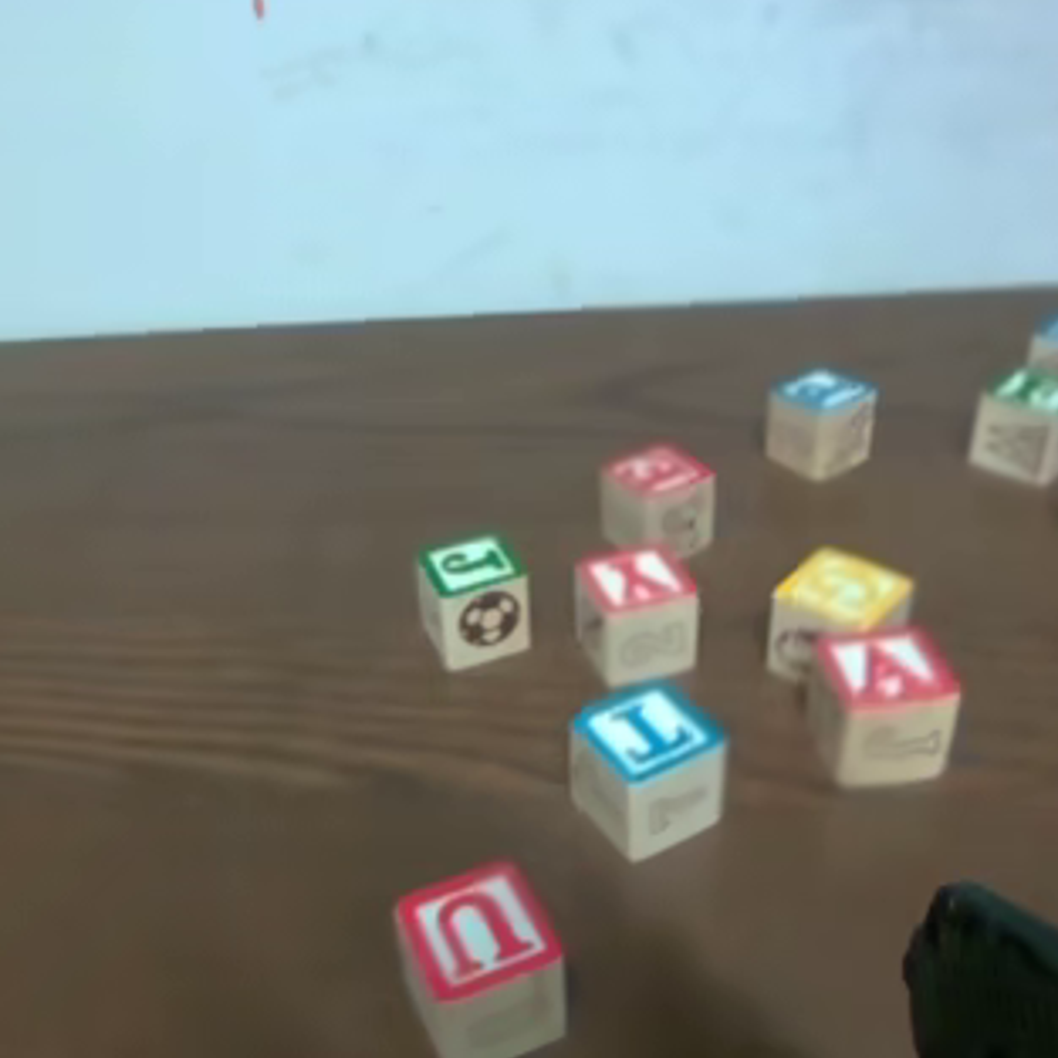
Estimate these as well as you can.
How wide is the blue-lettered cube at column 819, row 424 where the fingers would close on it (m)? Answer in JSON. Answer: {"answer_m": 0.038}
